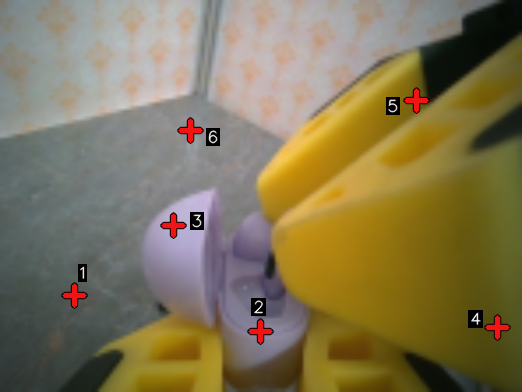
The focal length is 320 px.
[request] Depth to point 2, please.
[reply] That's 6.7 centimetres.
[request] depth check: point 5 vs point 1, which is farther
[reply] I think point 1.
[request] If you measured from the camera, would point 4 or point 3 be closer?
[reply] Point 4, it seems.
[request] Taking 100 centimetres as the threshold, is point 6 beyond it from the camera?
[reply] no
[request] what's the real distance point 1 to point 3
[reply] Somewhere around 31.5 centimetres.
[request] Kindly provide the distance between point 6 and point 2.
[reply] I'd say 61.8 centimetres.
